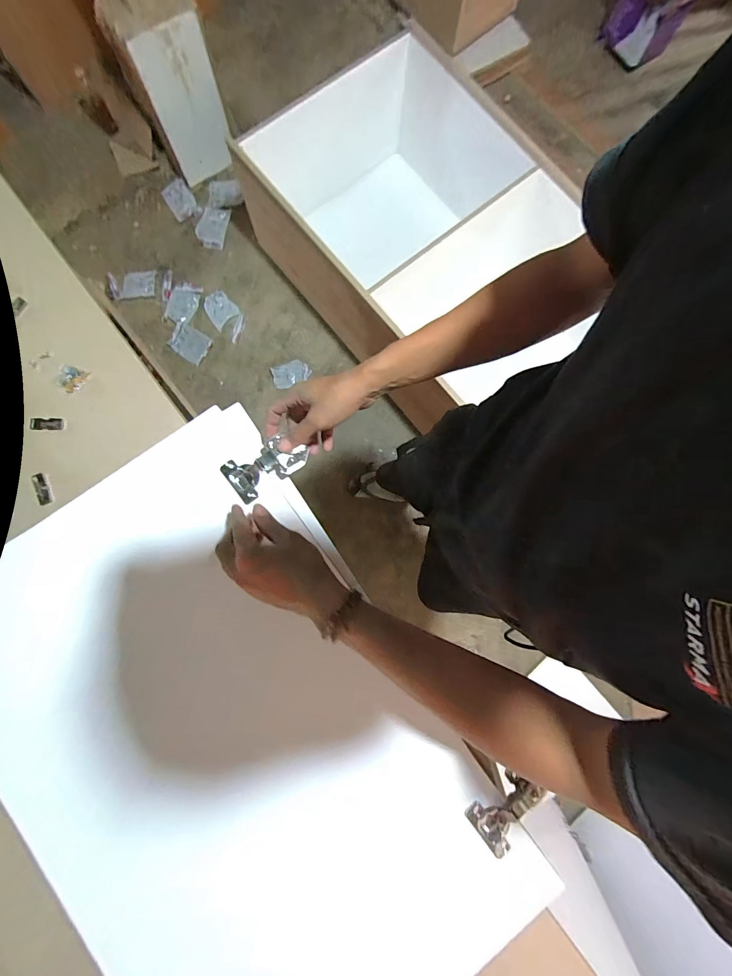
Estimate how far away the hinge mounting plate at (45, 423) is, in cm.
51.4
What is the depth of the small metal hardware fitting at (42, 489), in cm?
49.9
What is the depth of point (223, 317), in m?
1.488
